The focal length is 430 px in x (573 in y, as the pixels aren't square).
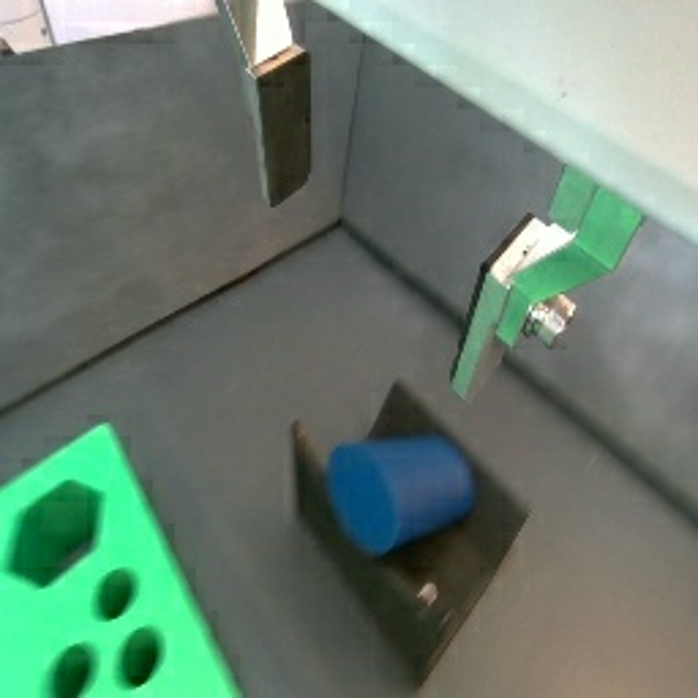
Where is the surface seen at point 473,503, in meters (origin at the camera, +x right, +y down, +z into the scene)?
(0.093, 0.079, 0.298)

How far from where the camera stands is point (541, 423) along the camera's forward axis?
1.211 ft

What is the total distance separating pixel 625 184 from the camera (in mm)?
63

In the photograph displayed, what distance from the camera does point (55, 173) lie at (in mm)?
376

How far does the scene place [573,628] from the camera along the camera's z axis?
0.901 feet

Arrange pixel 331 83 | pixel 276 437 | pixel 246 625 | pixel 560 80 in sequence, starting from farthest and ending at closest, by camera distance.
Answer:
pixel 331 83, pixel 276 437, pixel 246 625, pixel 560 80

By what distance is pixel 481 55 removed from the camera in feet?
0.237

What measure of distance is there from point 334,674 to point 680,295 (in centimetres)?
34.3

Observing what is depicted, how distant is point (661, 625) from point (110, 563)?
0.345 m

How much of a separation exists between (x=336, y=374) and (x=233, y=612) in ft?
0.576

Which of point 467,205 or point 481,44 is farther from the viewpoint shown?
point 467,205

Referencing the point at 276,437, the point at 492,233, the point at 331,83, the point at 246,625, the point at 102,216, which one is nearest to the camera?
the point at 246,625

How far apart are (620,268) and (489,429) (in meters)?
0.155

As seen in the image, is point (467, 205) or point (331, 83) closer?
point (467, 205)

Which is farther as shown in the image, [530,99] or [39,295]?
[39,295]

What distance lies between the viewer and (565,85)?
6.4cm

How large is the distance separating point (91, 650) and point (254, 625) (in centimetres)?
9.2

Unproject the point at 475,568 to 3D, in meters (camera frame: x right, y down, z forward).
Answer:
(0.091, 0.110, 0.288)

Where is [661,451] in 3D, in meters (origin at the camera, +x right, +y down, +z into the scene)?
(0.253, 0.059, 0.334)

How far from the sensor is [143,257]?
16.15 inches

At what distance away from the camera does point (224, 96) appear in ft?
1.498

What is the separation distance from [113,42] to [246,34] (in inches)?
14.53

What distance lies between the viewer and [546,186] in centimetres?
40.7
